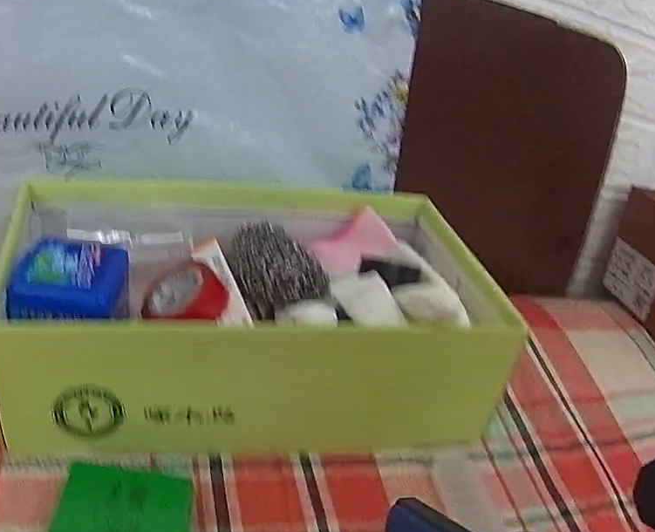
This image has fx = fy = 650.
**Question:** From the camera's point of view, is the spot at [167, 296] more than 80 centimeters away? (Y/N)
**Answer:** N

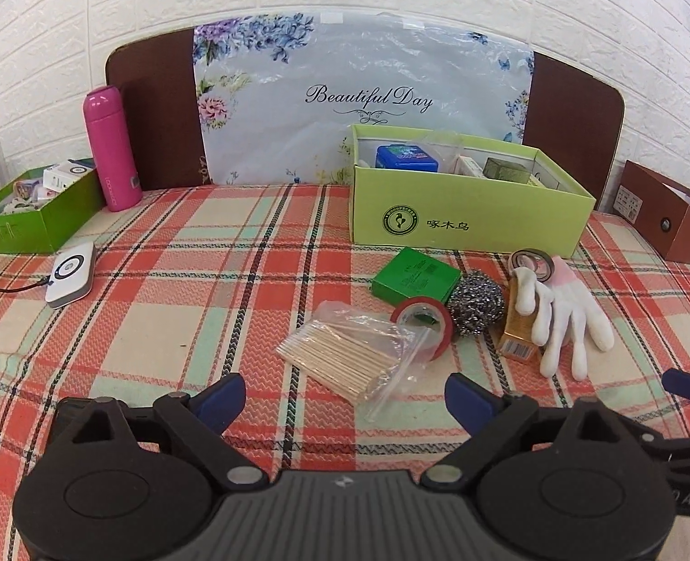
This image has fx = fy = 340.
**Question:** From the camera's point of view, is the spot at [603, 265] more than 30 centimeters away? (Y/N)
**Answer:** Y

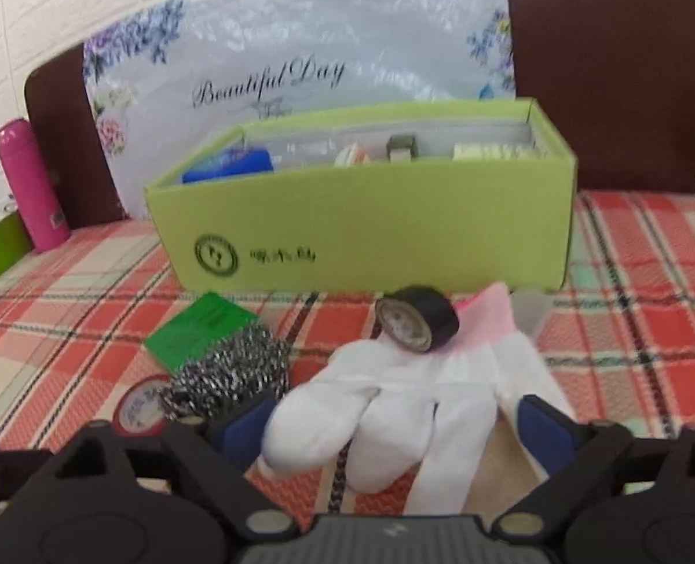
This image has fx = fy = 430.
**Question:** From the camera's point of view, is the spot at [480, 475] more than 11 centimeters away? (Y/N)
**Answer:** Y

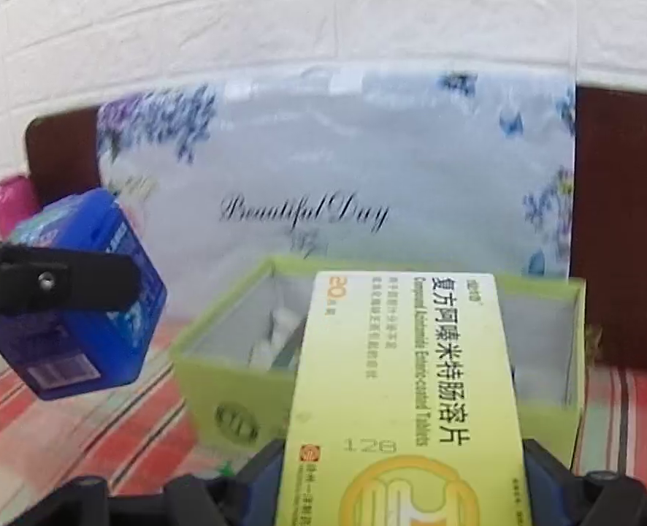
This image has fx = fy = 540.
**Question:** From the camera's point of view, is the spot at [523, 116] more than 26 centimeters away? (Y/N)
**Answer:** Y

